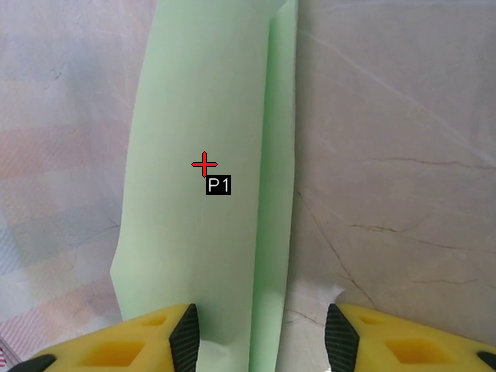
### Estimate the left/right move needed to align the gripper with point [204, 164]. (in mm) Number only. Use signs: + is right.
-18

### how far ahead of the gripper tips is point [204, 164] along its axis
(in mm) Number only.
26

